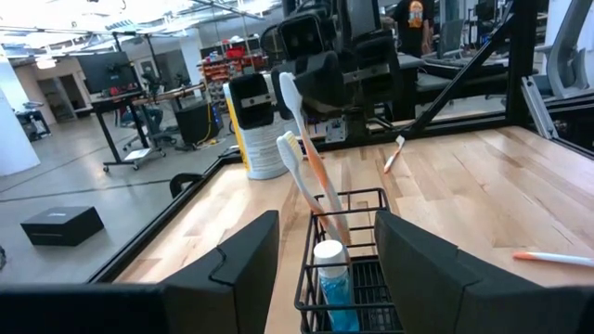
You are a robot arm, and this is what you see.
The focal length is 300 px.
Needed: the hand-frame displacement taking the fingertips to the white cap at (329, 250). (in cm) Leave out the unit. Count left and down and forward as positive.
Answer: [-1.3, 8.8, 10.8]
